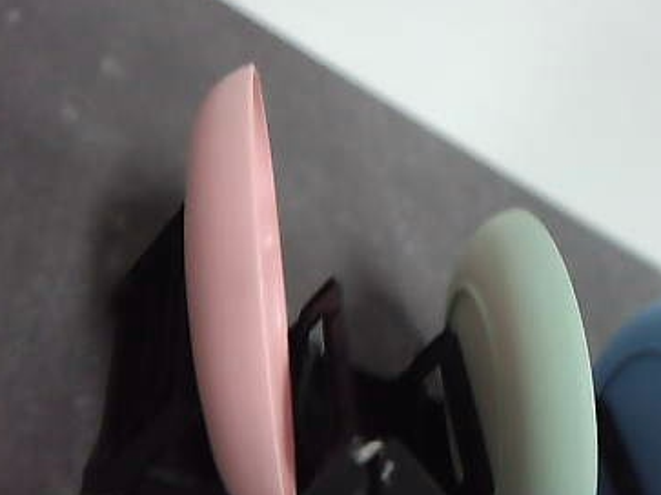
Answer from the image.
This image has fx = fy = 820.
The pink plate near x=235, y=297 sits 10.4 inches from the camera.
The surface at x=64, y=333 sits 15.7 inches from the camera.
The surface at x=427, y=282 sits 25.2 inches from the camera.
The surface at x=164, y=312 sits 14.5 inches from the camera.
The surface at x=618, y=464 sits 18.5 inches from the camera.
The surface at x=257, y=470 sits 10.9 inches from the camera.
